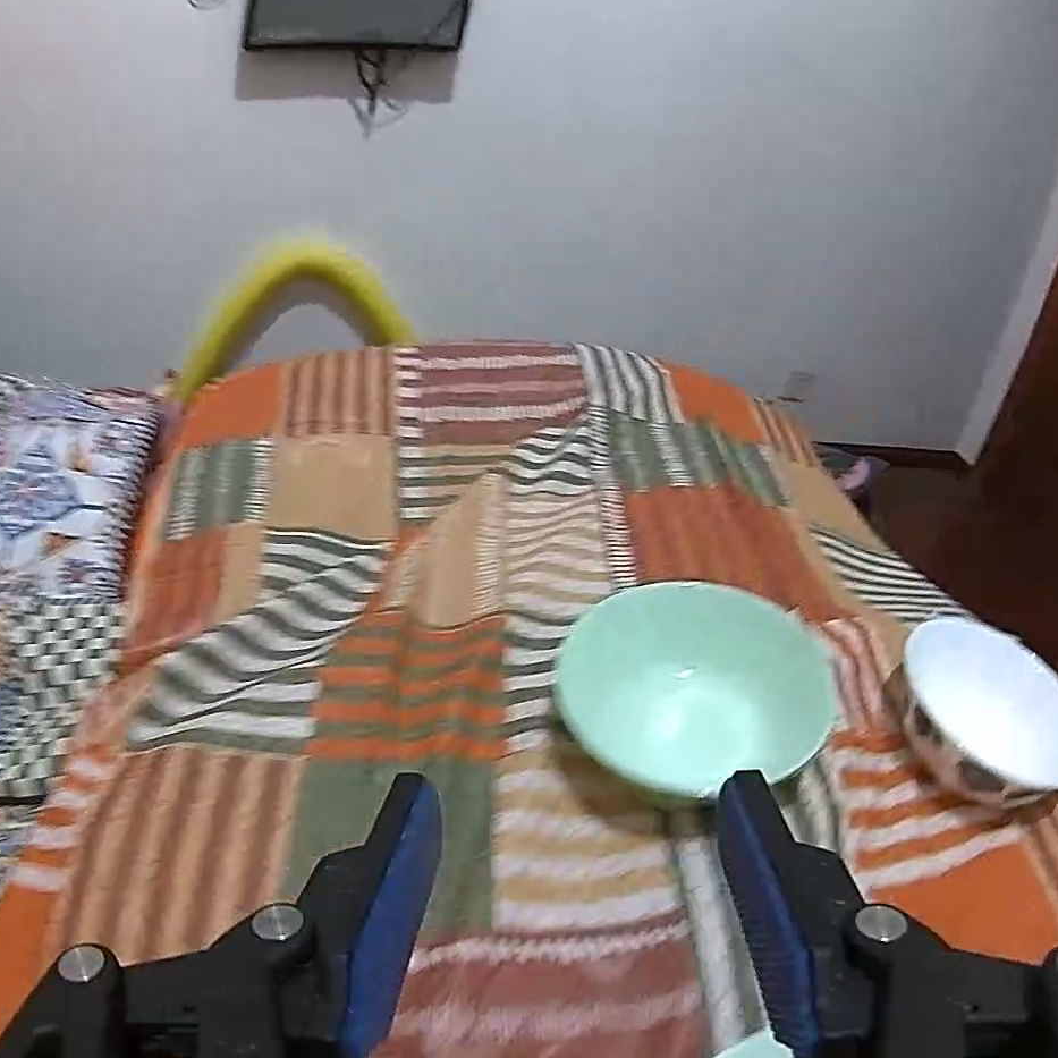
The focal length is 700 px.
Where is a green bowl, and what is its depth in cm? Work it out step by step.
Position in the image: (685, 684)
Opposite edges: (556, 690), (834, 690)
Span in the image = 834 - 556 = 278 px
True span ≈ 14.3 cm
Depth = focal length * true span / span in the image = 700 * 14.3 / 278 = 36.0 cm
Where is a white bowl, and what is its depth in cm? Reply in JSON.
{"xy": [993, 720], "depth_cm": 40.9}
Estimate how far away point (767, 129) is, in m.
1.239
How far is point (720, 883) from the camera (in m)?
0.297
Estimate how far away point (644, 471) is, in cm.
62.2
